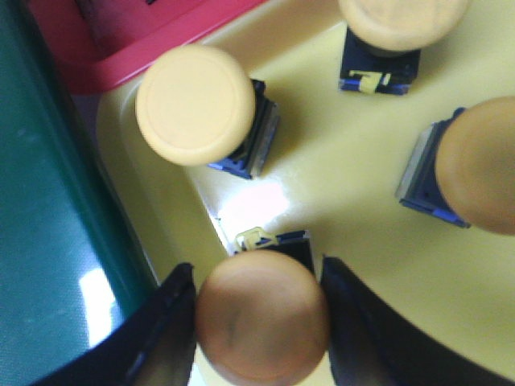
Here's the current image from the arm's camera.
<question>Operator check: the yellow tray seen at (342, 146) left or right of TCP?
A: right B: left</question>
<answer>A: right</answer>
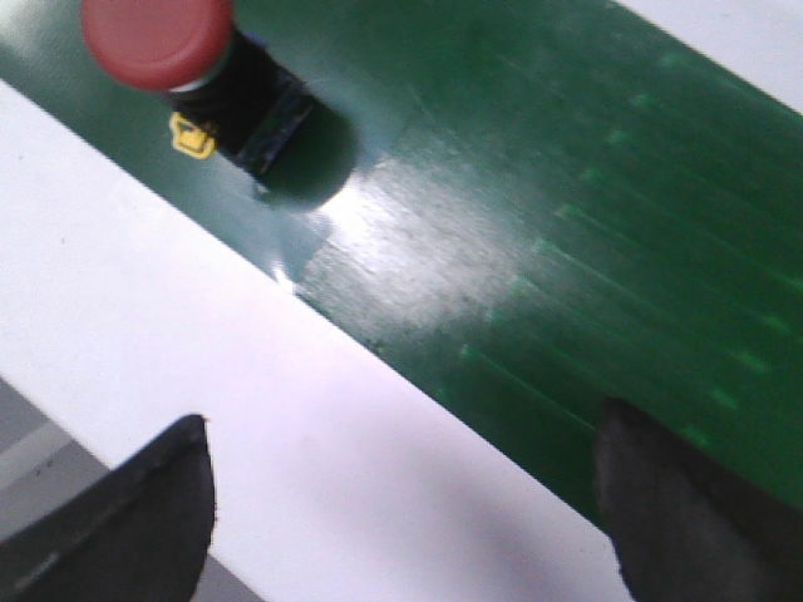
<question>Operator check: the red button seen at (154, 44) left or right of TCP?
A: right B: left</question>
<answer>B: left</answer>
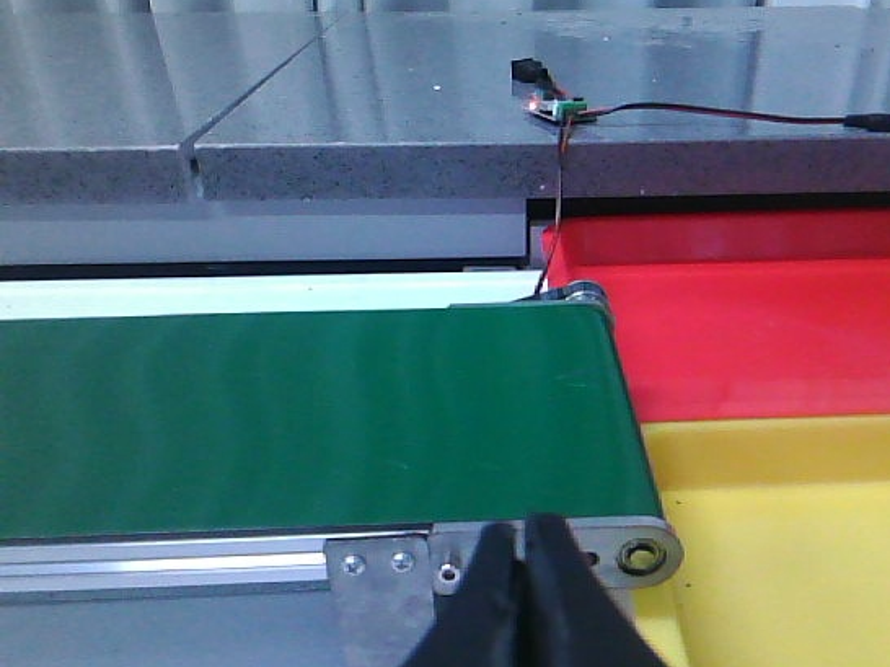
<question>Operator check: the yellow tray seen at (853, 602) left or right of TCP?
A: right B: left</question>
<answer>A: right</answer>
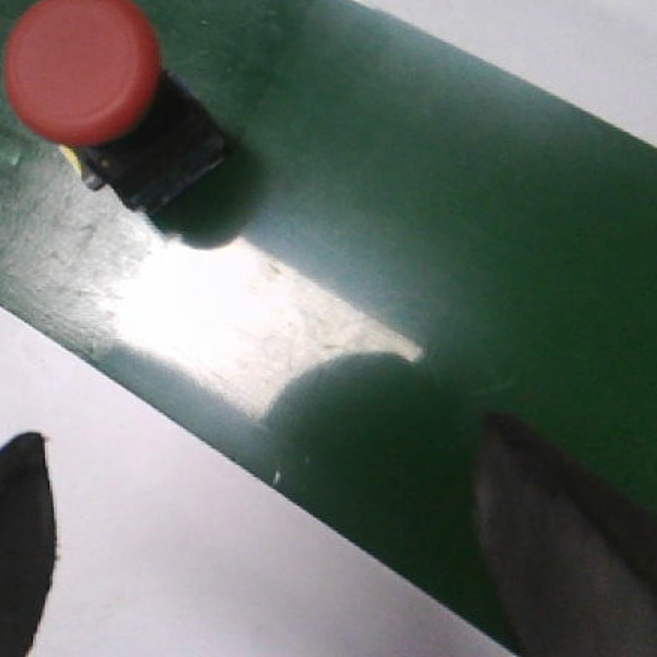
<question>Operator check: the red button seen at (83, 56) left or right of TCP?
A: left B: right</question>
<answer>A: left</answer>
